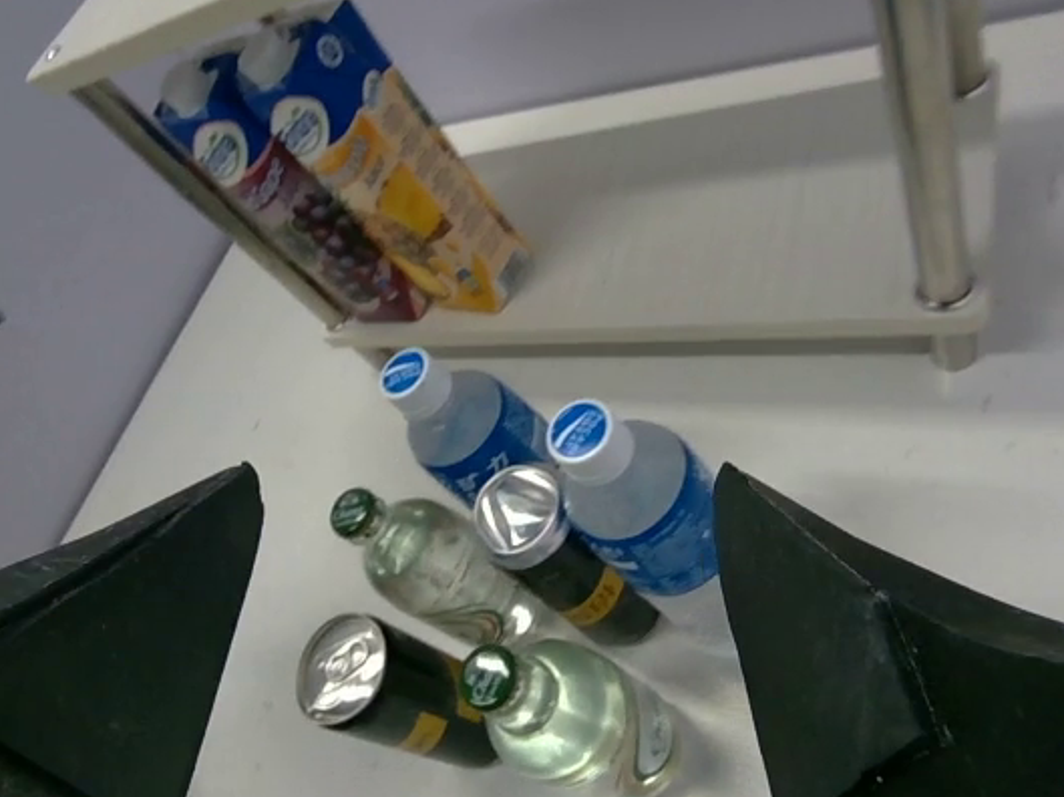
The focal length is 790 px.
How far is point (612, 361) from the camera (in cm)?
59.4
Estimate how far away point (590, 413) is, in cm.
31.6
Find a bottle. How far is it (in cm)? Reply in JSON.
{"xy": [572, 723], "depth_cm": 34.2}
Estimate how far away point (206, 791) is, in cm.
57.4
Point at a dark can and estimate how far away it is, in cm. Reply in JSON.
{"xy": [381, 685], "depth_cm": 37.6}
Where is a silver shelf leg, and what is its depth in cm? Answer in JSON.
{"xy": [103, 99], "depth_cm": 49.4}
